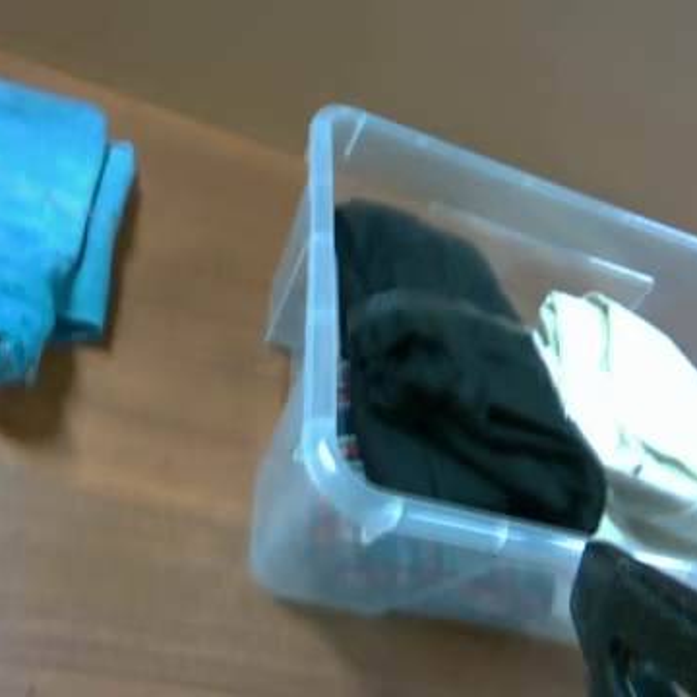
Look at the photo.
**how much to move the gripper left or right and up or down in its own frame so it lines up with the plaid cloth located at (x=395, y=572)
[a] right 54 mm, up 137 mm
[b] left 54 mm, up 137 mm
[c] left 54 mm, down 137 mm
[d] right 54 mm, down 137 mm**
[d] right 54 mm, down 137 mm

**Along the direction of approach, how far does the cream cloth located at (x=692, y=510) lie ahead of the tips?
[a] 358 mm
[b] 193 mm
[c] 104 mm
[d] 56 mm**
[b] 193 mm

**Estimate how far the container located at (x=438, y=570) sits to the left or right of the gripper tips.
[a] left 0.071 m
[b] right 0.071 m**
[b] right 0.071 m

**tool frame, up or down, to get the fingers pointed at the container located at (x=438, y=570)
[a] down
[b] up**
[a] down

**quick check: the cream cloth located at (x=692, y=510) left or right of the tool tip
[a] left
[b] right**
[b] right

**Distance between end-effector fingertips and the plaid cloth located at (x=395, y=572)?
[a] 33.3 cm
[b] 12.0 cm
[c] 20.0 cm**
[c] 20.0 cm

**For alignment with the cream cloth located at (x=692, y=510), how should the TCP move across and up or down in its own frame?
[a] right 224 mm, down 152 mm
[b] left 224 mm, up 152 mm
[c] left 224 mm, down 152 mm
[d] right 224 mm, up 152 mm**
[a] right 224 mm, down 152 mm

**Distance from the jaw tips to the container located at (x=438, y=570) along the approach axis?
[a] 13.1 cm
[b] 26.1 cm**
[a] 13.1 cm

